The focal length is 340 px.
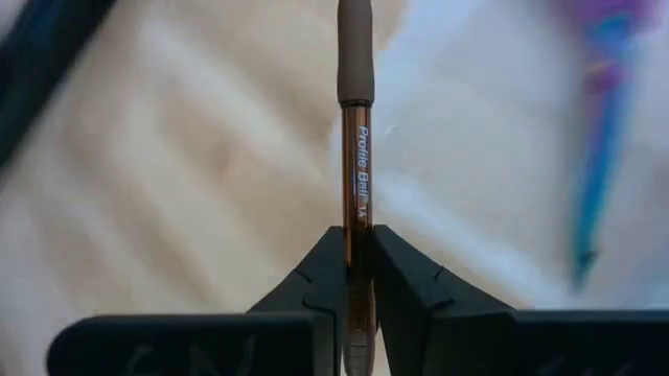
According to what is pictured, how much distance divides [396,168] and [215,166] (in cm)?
11.7

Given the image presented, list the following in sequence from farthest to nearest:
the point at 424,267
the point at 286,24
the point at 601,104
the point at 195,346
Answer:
the point at 286,24 → the point at 601,104 → the point at 424,267 → the point at 195,346

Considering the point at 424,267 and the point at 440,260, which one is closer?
the point at 424,267

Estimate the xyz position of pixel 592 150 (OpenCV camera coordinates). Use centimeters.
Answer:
(11.5, -1.6, 14.9)

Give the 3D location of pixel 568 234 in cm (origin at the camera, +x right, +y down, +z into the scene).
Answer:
(10.4, 2.1, 14.9)

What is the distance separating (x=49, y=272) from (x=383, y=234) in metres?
0.299

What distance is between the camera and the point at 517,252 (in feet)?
0.506

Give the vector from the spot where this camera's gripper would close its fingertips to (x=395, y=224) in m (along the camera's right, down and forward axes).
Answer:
(0.022, 0.000, 0.066)

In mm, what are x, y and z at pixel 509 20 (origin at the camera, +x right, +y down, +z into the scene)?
(89, -84, 169)

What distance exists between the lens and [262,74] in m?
0.217

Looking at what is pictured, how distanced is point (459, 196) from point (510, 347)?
134mm

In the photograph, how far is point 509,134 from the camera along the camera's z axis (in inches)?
6.38

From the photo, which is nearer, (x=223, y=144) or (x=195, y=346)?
(x=195, y=346)

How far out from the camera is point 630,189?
0.143 m

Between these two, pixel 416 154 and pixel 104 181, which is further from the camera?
pixel 104 181

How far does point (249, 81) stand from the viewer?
21.9 cm

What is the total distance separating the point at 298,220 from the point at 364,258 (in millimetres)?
102

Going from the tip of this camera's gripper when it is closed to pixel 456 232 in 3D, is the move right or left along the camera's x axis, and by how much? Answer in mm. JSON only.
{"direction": "right", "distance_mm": 49}

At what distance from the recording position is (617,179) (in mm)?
145

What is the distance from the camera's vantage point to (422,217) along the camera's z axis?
0.560ft

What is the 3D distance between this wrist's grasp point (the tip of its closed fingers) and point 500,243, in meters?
0.083

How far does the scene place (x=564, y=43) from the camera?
0.159m

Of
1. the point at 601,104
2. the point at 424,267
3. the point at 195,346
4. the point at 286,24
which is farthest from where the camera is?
the point at 286,24

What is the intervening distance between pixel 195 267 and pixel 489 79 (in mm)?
201

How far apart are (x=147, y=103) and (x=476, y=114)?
8.85 inches

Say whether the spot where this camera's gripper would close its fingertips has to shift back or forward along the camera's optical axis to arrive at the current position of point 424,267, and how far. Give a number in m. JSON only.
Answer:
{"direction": "back", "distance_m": 0.034}

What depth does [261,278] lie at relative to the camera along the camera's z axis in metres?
0.198
